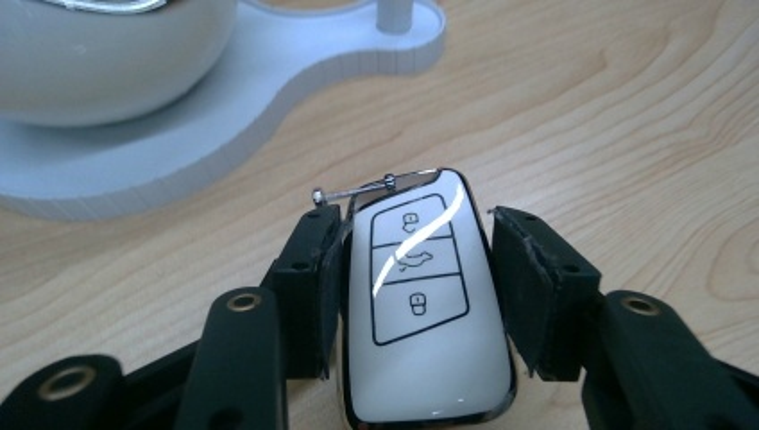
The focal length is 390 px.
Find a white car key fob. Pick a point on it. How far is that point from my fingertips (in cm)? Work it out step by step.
Where the fingertips would meet: at (414, 237), depth ≈ 11.2 cm
White car key fob: at (428, 366), depth ≈ 8.2 cm
Ahead = object depth − fingertip depth = 8.2 − 11.2 = -3.0 cm
Right of the fingertips ≈ 0.0 cm
Down from the fingertips ≈ 2.5 cm
Distance = √(ahead² + right² + down²) = √((-3.0)² + 0.0² + 2.5²) = 3.9 cm
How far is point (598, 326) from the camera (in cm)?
6.8
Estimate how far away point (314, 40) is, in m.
0.214
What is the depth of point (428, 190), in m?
0.116
